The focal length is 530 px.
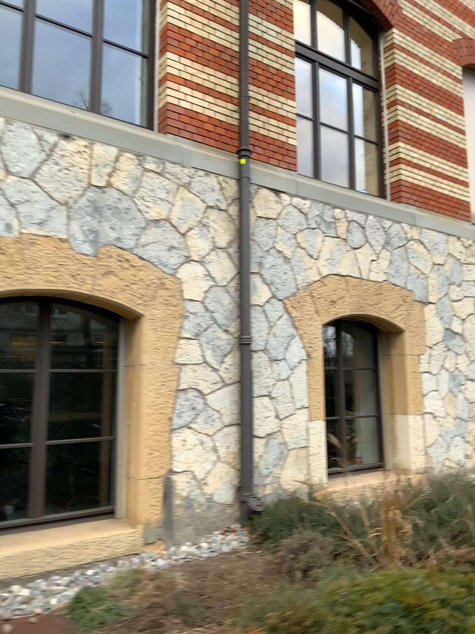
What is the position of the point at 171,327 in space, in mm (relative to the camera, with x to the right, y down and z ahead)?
(-545, 139, 4355)

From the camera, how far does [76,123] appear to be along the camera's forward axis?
4094 mm

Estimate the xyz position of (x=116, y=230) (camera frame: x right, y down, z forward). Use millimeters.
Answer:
(-956, -634, 4184)

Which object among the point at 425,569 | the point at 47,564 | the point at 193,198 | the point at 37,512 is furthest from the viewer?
the point at 193,198

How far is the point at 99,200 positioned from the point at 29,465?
2.09m

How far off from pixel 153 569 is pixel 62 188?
9.26ft

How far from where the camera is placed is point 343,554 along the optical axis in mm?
3611

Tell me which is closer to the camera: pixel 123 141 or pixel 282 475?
pixel 123 141

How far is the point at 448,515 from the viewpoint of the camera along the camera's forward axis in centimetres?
367

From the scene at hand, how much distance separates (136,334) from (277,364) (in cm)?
144

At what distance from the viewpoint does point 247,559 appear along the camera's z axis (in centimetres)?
377

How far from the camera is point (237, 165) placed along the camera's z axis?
4898mm

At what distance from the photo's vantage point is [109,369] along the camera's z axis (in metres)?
4.35

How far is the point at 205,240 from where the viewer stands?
4.67 meters

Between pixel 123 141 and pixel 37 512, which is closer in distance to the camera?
pixel 37 512

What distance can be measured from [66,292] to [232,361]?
5.13 ft

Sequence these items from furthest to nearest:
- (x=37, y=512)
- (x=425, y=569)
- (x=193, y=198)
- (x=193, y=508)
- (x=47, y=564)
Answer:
(x=193, y=198), (x=193, y=508), (x=37, y=512), (x=47, y=564), (x=425, y=569)

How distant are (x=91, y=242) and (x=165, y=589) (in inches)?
97.8

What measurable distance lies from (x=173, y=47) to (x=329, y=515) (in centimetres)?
421

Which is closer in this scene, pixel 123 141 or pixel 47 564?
pixel 47 564

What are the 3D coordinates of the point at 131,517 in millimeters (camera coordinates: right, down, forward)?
(-830, 1633, 4145)

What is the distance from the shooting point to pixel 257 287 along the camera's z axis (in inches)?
193

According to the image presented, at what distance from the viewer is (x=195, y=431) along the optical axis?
439 centimetres
